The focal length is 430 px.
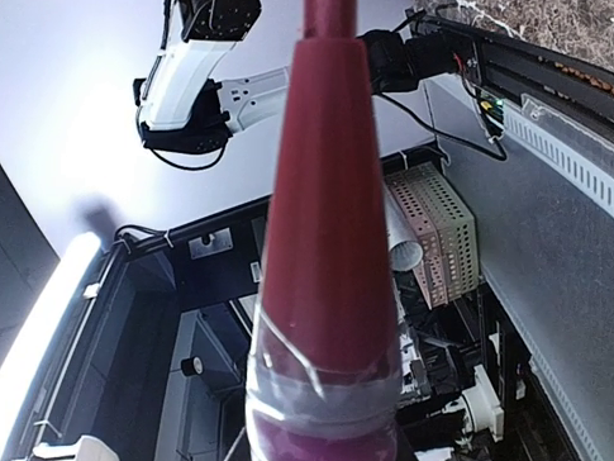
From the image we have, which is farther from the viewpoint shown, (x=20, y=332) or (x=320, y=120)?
(x=20, y=332)

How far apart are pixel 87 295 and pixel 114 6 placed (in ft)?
1.755

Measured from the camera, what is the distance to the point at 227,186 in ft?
2.875

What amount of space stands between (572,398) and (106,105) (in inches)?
36.68

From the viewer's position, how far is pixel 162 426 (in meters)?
3.414

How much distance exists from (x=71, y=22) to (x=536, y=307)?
0.930m

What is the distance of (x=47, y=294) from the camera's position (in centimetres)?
67.6

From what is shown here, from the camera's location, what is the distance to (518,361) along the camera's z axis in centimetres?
74.1

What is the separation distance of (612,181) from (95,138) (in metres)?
0.854

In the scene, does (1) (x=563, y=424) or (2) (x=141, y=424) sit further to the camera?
(2) (x=141, y=424)

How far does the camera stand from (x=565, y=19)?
0.928 feet

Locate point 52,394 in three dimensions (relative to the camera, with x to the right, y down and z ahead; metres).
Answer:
(-0.381, 0.247, 0.543)

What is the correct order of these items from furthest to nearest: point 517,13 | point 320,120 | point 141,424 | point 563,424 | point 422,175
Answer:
point 141,424, point 422,175, point 563,424, point 517,13, point 320,120

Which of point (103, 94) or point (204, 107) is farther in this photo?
point (103, 94)

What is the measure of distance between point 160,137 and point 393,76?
12.18 inches

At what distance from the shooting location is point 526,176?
0.479 metres

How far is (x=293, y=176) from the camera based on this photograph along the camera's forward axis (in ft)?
0.178

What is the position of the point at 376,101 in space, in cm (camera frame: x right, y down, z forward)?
(13.4, -24.8, 80.7)

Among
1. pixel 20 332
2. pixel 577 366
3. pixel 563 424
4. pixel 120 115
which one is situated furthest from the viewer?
pixel 120 115

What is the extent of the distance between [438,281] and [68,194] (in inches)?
31.36

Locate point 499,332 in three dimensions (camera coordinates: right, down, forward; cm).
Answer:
(36.0, 19.4, 74.7)

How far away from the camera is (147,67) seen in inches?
28.80

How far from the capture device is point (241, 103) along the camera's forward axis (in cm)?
53.2
